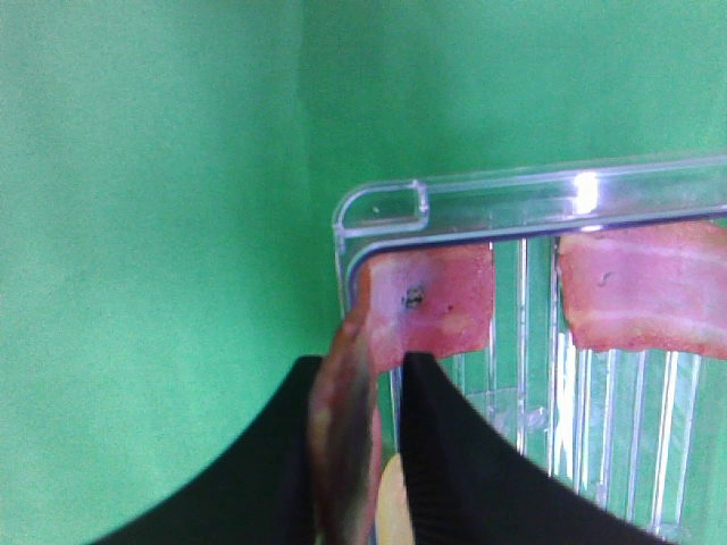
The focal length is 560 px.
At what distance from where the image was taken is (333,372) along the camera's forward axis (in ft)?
0.345

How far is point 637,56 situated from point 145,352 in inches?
7.07

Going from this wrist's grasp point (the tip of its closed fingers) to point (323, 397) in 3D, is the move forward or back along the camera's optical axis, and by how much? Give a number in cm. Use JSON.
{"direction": "back", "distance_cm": 2.0}

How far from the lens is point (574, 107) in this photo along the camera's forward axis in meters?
0.175

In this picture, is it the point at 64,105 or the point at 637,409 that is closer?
the point at 64,105

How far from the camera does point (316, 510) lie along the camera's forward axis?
9.7 cm

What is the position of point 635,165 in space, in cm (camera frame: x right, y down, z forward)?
(8.8, -2.6, 18.1)

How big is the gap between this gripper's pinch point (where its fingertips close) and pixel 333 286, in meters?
0.065

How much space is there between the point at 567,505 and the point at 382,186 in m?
0.120

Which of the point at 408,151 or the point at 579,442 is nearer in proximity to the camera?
the point at 408,151

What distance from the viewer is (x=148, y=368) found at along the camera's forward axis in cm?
18.3

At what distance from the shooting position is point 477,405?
0.201m

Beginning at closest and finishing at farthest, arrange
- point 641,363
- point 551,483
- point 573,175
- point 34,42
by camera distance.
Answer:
point 551,483 < point 34,42 < point 573,175 < point 641,363

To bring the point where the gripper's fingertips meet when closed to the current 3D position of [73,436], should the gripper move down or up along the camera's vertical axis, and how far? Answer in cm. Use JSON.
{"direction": "down", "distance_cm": 3.1}

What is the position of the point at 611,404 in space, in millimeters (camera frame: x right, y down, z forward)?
(92, 58, 207)

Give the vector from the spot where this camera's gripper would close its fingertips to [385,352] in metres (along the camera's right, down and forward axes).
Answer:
(0.008, 0.002, 0.062)

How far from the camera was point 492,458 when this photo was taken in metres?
0.078

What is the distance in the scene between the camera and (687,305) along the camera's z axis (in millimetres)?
186

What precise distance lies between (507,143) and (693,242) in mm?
70

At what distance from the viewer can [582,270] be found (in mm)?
180

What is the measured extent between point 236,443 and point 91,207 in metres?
0.111

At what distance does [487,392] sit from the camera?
0.656 feet

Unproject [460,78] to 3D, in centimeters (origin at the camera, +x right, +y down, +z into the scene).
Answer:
(3.0, -5.1, 16.8)

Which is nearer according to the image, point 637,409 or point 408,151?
point 408,151

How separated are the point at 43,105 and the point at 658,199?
0.189 metres

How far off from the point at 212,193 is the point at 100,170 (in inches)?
1.26

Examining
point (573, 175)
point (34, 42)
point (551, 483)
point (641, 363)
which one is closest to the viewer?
point (551, 483)
